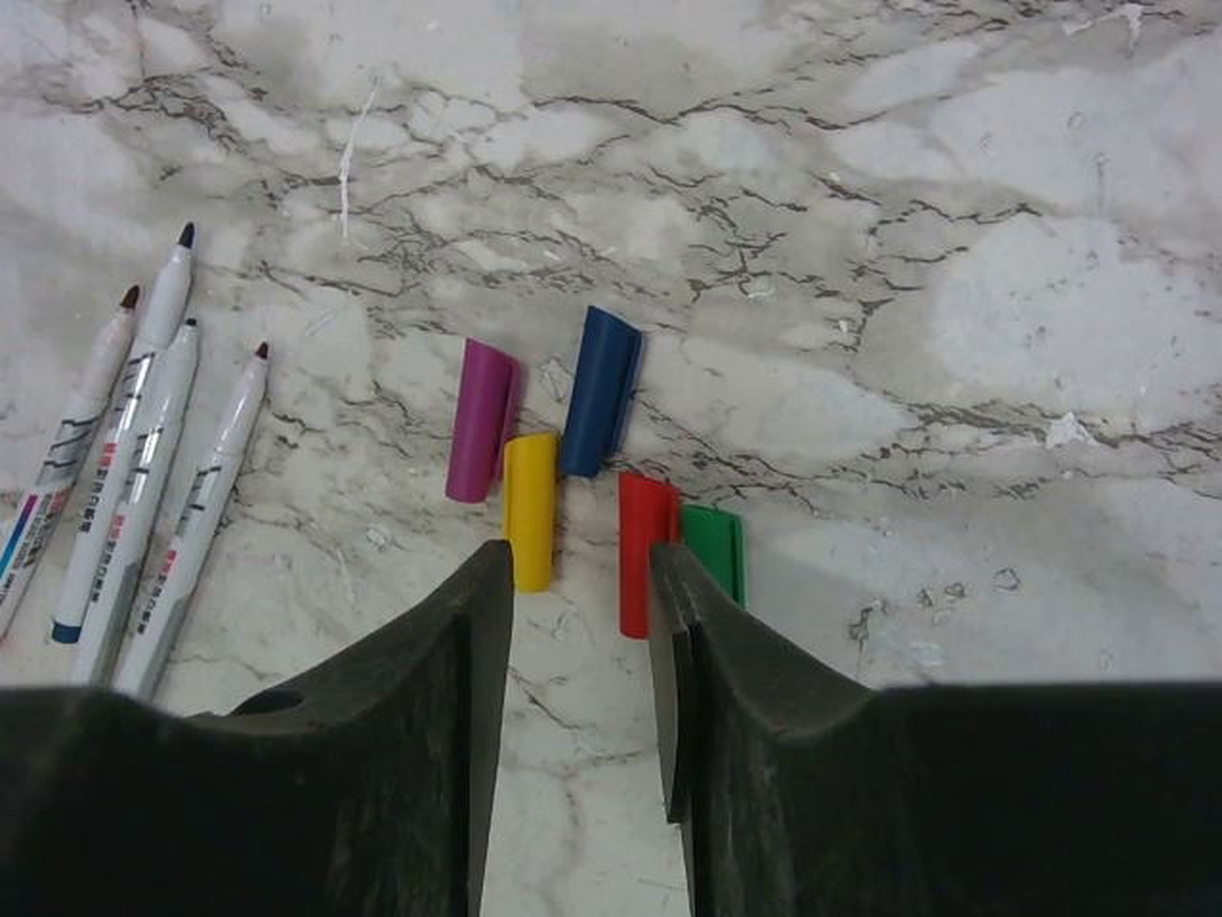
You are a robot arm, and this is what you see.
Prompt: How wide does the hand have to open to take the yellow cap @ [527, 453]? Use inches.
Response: around 0.5 in

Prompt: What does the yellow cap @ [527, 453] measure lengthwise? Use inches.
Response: around 1.6 in

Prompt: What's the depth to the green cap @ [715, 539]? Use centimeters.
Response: around 18.4 cm

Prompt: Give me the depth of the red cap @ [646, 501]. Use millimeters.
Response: around 186 mm

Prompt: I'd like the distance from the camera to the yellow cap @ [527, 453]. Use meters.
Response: around 0.190 m

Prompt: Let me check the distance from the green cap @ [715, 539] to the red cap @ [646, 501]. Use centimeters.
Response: around 1.9 cm

